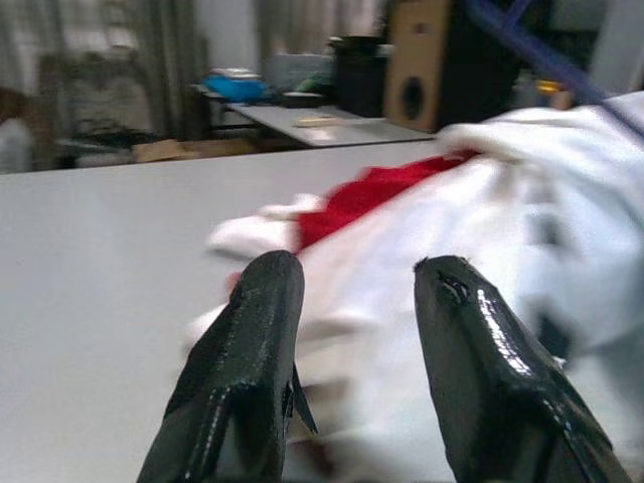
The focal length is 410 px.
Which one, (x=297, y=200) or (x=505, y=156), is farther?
(x=297, y=200)

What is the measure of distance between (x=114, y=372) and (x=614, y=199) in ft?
1.048

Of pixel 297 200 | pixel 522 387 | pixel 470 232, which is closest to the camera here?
pixel 522 387

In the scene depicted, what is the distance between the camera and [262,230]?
438mm

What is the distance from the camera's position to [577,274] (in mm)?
193

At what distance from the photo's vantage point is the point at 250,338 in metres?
0.066

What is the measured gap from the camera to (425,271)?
0.293ft

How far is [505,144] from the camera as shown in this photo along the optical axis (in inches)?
10.55

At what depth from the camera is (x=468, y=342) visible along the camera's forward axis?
0.068 meters

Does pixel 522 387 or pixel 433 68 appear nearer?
pixel 522 387

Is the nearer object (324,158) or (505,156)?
(505,156)

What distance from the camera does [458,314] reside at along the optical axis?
0.073 m

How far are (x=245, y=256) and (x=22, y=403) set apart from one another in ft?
0.736

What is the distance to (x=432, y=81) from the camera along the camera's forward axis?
3.253 feet

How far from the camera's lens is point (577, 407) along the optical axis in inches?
2.38

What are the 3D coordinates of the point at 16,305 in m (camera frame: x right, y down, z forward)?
(-0.256, 0.049, 0.336)

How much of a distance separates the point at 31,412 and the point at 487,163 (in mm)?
320

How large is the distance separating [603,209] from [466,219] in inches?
2.77

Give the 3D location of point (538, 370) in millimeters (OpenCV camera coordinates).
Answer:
(32, 19, 61)

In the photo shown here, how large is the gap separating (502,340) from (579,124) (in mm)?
289

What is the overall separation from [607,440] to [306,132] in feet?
3.285

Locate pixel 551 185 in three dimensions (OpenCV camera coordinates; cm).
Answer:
(12.4, -3.3, 22.2)

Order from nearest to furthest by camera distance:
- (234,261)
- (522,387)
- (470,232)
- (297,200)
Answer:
(522,387)
(470,232)
(234,261)
(297,200)
